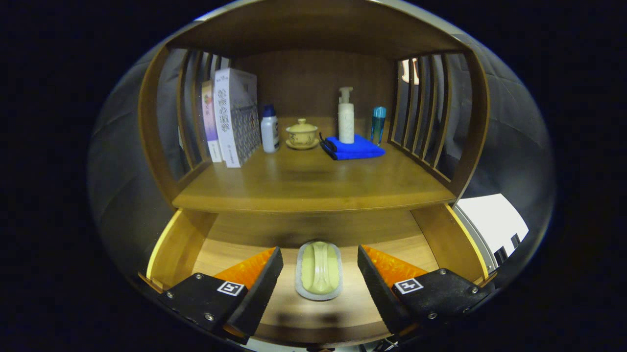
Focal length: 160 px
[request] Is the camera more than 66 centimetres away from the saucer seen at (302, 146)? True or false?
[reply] False
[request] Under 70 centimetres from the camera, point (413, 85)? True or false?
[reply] True
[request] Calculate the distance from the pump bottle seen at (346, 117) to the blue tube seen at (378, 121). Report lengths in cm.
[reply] Approx. 8.8 centimetres
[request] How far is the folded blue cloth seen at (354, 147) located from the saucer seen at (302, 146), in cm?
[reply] Approx. 12.7 centimetres
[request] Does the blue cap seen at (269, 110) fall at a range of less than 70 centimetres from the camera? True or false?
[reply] True
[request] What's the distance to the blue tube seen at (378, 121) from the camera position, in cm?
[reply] Approx. 37.6 centimetres
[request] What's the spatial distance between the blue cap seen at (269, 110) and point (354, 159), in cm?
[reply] Approx. 23.6 centimetres
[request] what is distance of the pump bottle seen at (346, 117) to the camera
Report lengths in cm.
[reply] Approx. 37.8 centimetres
